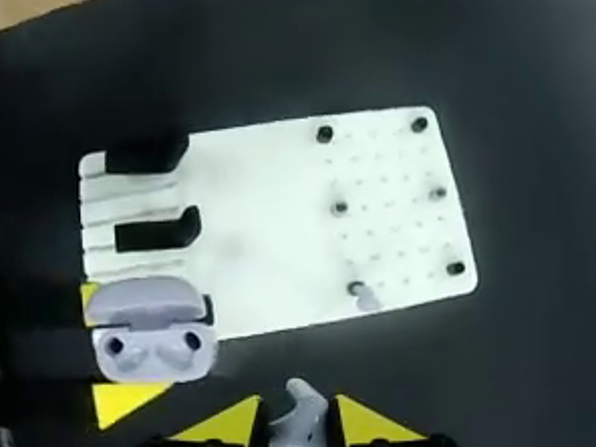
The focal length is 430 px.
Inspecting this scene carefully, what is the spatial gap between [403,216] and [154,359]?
0.722ft

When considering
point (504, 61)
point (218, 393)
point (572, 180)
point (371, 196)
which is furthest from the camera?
point (504, 61)

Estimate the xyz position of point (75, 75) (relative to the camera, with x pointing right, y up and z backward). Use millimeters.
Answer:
(-204, 138, -337)

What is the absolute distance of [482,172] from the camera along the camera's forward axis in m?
0.336

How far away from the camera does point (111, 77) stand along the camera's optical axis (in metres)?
0.338

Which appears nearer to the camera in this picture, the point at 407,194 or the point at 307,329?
the point at 307,329

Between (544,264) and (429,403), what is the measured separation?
0.508ft

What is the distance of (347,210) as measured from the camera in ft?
1.008

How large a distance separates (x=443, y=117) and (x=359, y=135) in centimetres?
8.1

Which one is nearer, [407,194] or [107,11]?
[407,194]

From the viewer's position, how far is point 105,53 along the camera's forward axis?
1.128 feet

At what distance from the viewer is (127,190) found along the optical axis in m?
0.308

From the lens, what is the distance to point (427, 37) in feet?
1.198

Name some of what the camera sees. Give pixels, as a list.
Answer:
- small pale earbud [296,413]

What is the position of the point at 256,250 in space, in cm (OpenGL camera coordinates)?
(-3.0, -1.9, -30.5)

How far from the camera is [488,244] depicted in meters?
0.322

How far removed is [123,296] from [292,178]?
18.8 centimetres

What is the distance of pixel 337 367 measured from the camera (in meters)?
0.295
